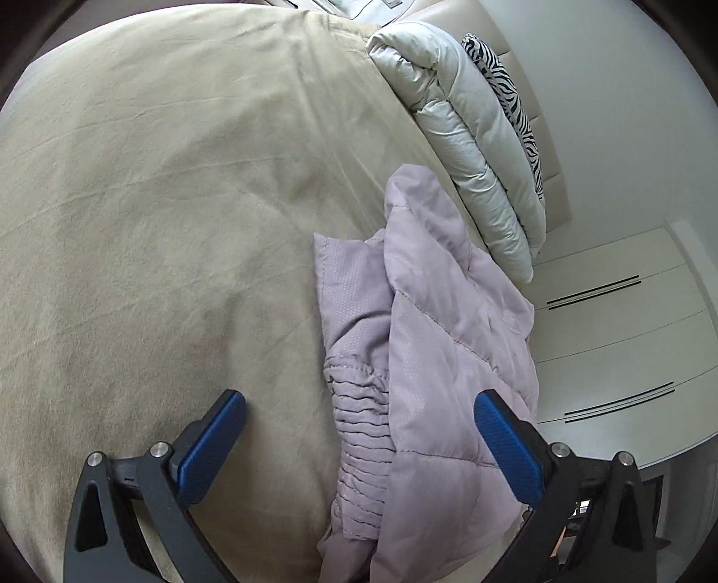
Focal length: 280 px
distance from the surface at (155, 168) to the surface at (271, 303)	9.1 cm.
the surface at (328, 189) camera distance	19.1 cm.
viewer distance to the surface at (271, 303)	13.0 cm.
